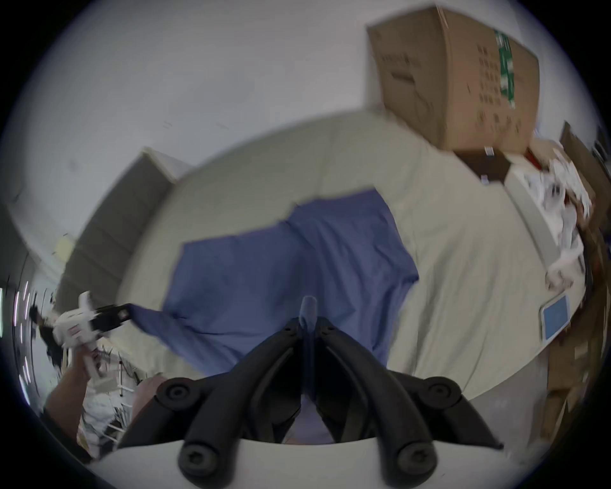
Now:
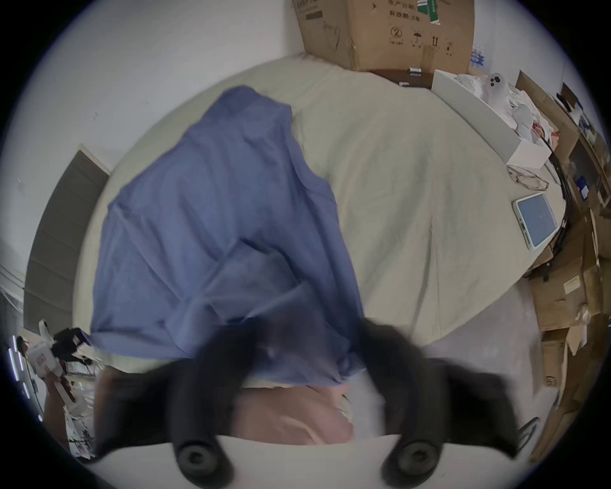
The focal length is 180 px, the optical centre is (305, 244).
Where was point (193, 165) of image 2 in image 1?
[314, 243]
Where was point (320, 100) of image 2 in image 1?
[423, 196]
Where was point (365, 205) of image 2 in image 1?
[454, 319]
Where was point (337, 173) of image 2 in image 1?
[441, 290]
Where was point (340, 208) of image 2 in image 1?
[441, 320]
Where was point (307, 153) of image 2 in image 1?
[421, 266]
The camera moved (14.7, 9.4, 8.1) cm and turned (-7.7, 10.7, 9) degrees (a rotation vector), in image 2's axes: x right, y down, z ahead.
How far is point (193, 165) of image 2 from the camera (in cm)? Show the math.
In image 1: (314, 243)
Lens distortion: too large to triangulate
Depth by eye ≈ 26.0 cm
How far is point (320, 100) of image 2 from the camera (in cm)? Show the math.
In image 1: (423, 196)
Lens distortion: too large to triangulate
Depth by eye ≈ 28.3 cm
